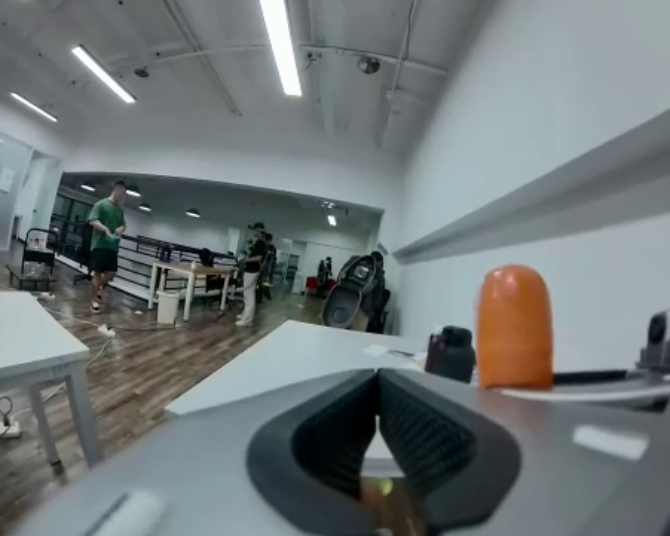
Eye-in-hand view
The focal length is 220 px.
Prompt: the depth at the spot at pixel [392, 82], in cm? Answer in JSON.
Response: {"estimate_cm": 173.0}

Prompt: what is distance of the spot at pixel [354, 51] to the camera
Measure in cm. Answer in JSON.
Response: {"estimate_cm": 145.3}

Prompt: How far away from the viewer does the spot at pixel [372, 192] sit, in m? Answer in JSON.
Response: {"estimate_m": 3.072}

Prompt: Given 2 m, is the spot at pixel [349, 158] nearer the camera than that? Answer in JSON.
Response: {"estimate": false}

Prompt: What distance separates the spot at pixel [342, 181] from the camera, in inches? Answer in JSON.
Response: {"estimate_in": 121.5}

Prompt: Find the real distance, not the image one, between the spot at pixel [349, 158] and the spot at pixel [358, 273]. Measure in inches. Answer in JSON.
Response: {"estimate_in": 77.2}

